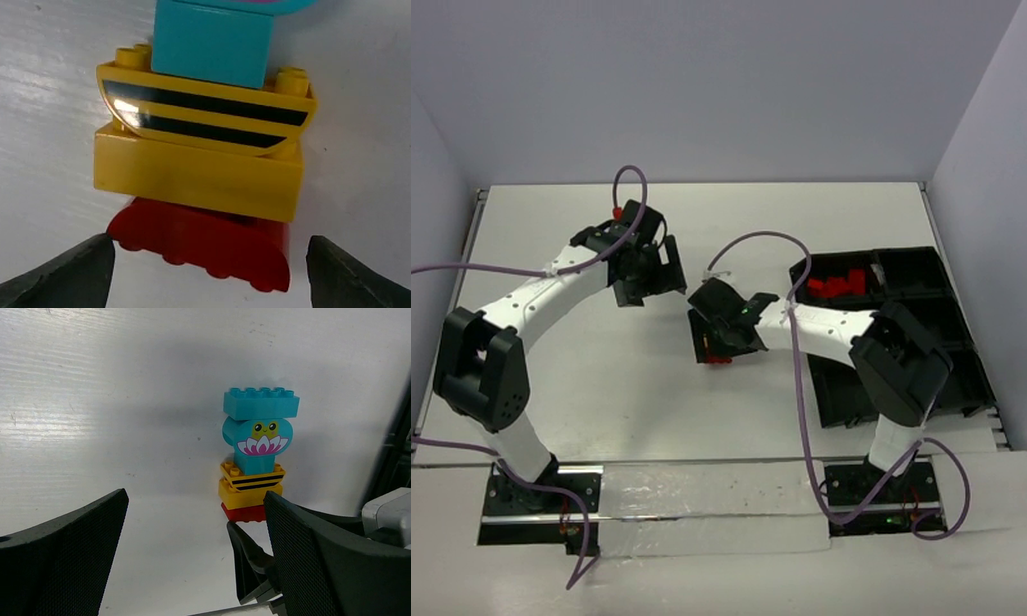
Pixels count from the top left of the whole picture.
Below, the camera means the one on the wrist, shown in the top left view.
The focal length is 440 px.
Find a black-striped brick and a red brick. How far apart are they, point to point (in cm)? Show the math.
Black-striped brick: at (209, 106), depth ≈ 12.5 cm
Red brick: at (205, 241), depth ≈ 14.0 cm
Offset across the image ≈ 4.0 cm
Depth offset = 14.0 - 12.5 = 1.5 cm
Distance = √(offset across the image² + depth offset²) = √(4.0² + 1.5²) = 4.3 cm
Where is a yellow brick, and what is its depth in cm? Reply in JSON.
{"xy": [199, 174], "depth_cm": 13.3}
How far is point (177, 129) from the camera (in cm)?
12.9
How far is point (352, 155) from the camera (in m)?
0.16
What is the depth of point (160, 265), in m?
0.18
